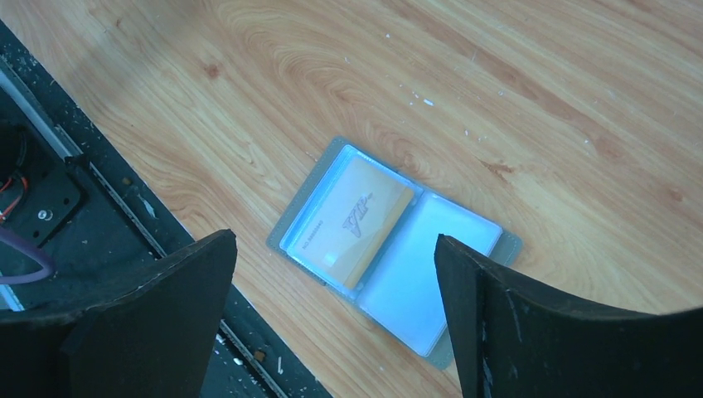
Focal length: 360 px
(1) What's the distance to the black rail at 125,206 from the camera position? Use millimeters.
Solution: 324 mm
(2) For this image, determine the depth of the tan credit card at 361,217. Use millimeters.
Solution: 263 mm
(3) Report the depth value at the surface at 420,59. Use millimeters.
Solution: 288 mm
(4) What's nearer the camera in this picture, the surface at 533,17 or the surface at 667,187?
Solution: the surface at 667,187
(5) Between the surface at 64,361 and the card holder at 408,272, which is further from where the shot was taken?
Solution: the card holder at 408,272
(6) In three-dimensional space, how far apart are the tan credit card at 361,217 and the black rail at 125,206? Use millimeters.
Solution: 223 mm
(7) Measure the card holder at 408,272 to the surface at 667,187, straight line. Use millimeters.
Solution: 183 mm
